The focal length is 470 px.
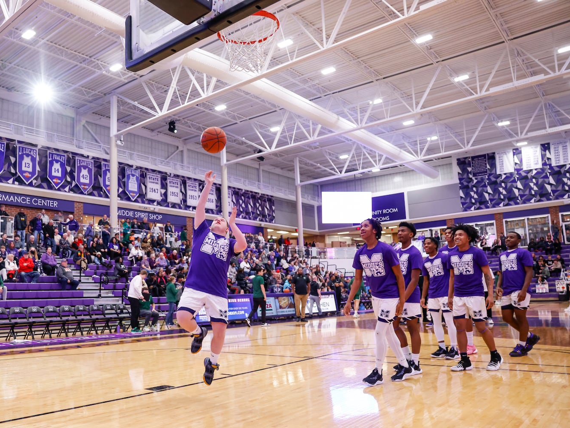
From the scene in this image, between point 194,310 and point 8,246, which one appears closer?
point 194,310

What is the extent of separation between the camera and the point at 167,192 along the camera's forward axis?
26.2 m

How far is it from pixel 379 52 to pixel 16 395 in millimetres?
16962

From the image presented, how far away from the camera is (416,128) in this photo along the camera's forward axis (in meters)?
27.4

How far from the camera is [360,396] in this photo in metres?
4.45

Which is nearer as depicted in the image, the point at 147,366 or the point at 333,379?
the point at 333,379

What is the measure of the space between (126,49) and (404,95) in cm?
1768

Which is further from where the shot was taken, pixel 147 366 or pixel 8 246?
pixel 8 246

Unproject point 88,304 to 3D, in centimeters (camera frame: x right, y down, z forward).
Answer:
(-594, 273, 1432)

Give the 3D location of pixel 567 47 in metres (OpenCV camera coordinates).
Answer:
(10.23, -6.03, 17.13)

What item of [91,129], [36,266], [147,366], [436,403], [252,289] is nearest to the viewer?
[436,403]

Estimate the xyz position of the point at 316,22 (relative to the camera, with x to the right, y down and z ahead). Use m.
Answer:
(1.09, -6.57, 16.28)

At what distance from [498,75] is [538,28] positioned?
400 cm

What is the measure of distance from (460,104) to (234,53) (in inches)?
630

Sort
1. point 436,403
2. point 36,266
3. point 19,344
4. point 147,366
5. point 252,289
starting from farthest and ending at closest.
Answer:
point 252,289, point 36,266, point 19,344, point 147,366, point 436,403

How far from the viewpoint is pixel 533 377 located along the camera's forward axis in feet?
16.4

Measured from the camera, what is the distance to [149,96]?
60.4 feet

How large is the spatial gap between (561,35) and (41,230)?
68.2 ft

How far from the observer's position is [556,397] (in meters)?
4.07

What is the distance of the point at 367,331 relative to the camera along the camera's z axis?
11.1 m

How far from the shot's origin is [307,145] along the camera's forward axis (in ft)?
96.4

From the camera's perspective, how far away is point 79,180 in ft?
73.0

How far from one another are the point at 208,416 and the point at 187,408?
35cm
